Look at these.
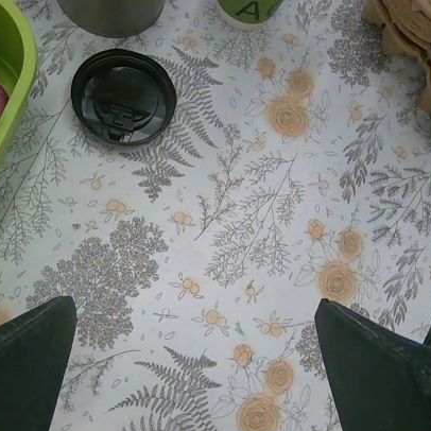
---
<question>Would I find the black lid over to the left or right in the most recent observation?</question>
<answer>left</answer>
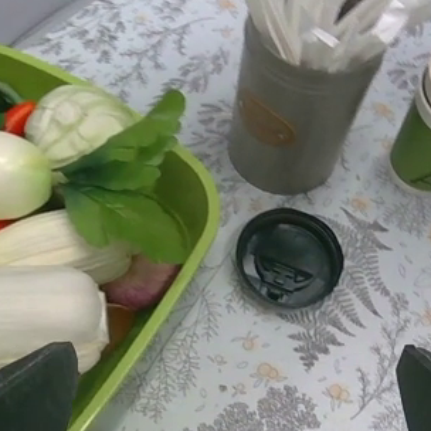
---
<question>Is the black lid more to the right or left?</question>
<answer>right</answer>
